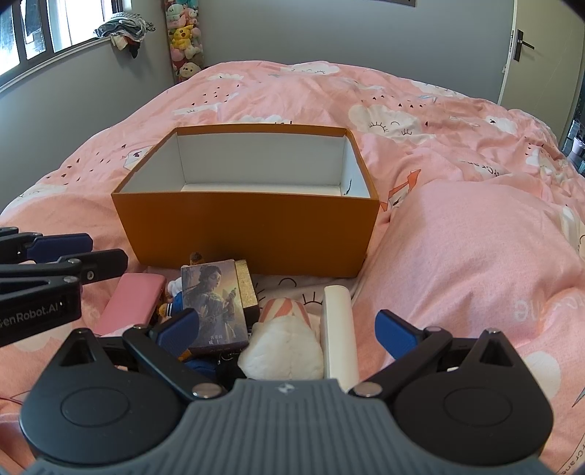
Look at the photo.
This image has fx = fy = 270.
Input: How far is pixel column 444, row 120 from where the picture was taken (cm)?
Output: 62.8cm
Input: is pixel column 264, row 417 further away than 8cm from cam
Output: no
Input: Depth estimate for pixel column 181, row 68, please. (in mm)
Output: 1708mm
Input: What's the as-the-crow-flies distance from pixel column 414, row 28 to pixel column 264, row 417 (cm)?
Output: 213.6cm
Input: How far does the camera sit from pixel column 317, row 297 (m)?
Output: 0.320m
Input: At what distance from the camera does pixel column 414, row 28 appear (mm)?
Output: 1268mm
